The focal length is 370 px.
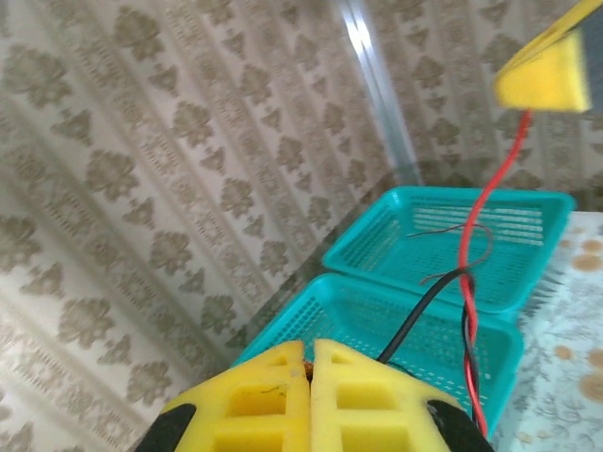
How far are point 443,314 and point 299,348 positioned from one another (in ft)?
1.459

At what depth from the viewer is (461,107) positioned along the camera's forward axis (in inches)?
29.26

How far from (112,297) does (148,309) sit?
0.179 ft

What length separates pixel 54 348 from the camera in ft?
1.490

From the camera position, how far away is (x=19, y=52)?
41.1 centimetres

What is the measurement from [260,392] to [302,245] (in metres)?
0.652

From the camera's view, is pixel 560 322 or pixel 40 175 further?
pixel 560 322

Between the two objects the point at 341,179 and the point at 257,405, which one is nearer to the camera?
the point at 257,405

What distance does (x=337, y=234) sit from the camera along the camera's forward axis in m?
0.790

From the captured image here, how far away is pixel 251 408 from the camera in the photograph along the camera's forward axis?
74 millimetres

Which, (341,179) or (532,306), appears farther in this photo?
(341,179)

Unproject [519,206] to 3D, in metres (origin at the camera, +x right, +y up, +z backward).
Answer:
(0.363, 0.034, -0.615)

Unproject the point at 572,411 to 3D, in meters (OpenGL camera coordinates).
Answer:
(0.310, -0.214, -0.421)

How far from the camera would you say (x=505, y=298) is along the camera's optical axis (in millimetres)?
578

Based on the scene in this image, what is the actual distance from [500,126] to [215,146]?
0.549 m

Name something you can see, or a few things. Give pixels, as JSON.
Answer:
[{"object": "red cable", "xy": [489, 188]}, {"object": "black cable", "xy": [414, 314]}]

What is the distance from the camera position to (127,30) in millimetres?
484

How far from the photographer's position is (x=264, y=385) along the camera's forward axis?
72 millimetres
